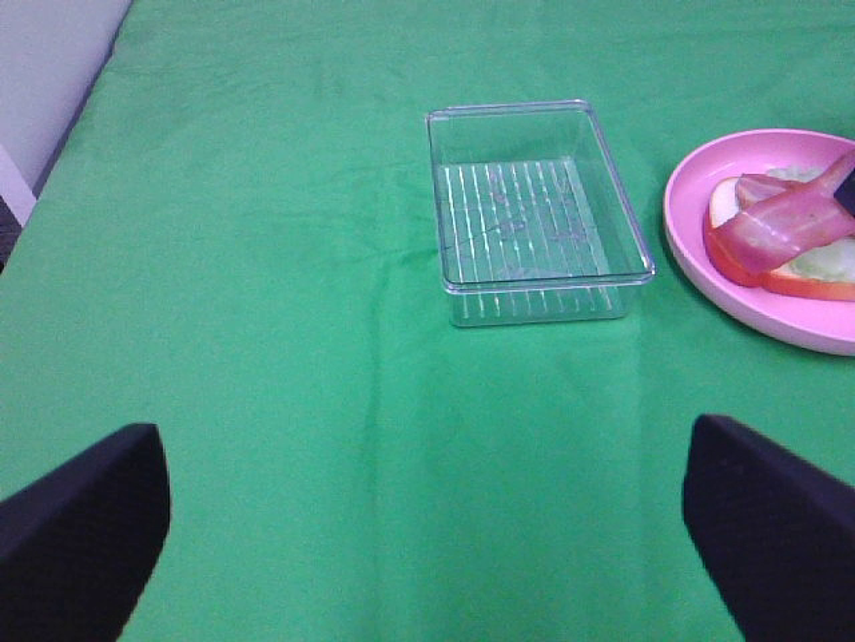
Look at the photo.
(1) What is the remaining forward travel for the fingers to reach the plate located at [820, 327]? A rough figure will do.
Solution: Around 29 cm
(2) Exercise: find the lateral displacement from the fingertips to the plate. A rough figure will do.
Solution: 26 cm to the right
